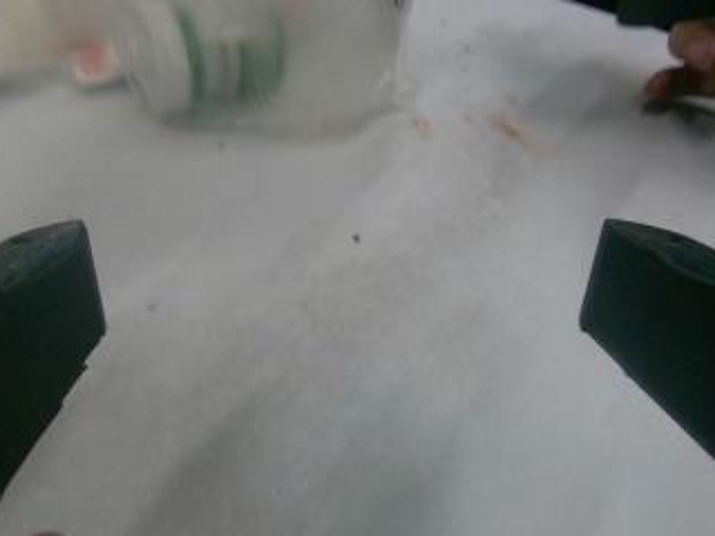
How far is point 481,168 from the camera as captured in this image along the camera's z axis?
0.688ft

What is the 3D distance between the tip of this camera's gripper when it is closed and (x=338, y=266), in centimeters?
5.2

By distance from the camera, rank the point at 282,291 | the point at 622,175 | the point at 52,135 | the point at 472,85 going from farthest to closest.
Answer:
the point at 472,85 > the point at 622,175 > the point at 52,135 > the point at 282,291

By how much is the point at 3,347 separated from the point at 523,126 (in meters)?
0.233

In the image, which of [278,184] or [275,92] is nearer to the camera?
[278,184]

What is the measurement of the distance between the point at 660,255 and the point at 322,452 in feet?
0.273

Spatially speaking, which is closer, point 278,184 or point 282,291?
point 282,291

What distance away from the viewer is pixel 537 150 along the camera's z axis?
8.91 inches

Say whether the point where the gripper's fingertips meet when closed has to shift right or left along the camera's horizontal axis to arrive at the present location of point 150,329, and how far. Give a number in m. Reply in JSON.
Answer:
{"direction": "left", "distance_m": 0.053}

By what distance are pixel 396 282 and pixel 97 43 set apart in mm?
179

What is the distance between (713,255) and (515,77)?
0.227 metres

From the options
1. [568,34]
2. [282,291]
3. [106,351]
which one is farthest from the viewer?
[568,34]

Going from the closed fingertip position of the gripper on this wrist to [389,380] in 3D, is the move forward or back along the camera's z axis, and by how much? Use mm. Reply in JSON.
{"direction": "forward", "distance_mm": 28}

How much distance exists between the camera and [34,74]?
0.196 metres

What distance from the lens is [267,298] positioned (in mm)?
145

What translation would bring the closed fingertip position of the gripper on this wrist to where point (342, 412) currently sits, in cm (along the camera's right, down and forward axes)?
(0.0, 4.2, 1.9)

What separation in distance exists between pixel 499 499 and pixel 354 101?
0.170m

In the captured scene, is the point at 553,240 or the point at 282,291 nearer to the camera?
the point at 282,291

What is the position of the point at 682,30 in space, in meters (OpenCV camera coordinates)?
(0.169, -0.124, 0.267)

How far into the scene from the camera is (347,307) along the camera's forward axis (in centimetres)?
14.9

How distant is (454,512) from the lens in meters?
0.115

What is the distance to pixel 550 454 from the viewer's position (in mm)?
130

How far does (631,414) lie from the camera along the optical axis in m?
0.143

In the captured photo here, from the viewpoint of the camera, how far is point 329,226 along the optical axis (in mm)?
170

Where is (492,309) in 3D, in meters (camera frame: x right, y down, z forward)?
(0.043, 0.013, 0.160)

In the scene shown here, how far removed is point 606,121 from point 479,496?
21.3 centimetres

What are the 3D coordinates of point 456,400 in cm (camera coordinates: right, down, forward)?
(2.7, 3.6, 13.5)
